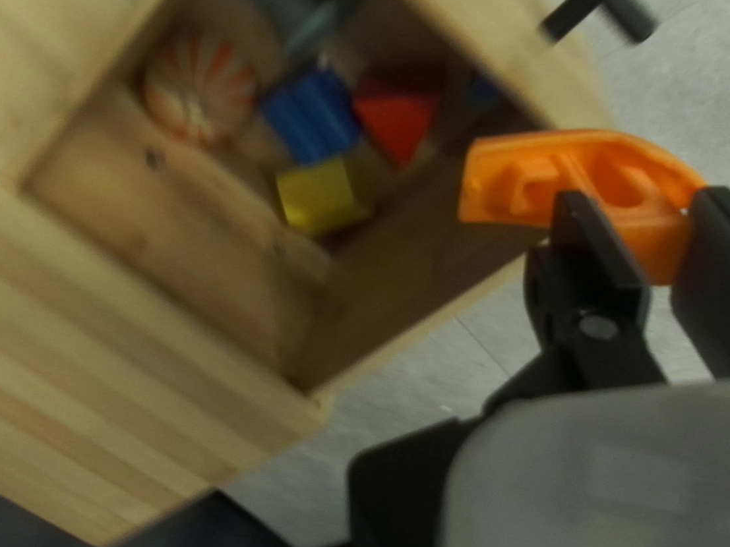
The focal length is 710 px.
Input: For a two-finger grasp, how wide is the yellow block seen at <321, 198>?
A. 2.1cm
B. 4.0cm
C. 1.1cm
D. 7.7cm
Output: B. 4.0cm
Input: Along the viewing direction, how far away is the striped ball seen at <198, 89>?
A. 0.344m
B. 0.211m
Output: A. 0.344m
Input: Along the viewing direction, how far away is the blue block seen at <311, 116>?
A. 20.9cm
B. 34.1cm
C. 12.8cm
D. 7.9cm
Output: B. 34.1cm
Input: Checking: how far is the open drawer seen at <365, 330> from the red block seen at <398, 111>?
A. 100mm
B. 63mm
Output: A. 100mm
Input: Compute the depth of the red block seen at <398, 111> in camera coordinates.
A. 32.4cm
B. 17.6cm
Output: A. 32.4cm
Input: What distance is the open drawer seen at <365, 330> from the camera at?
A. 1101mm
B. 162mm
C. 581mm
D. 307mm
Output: D. 307mm
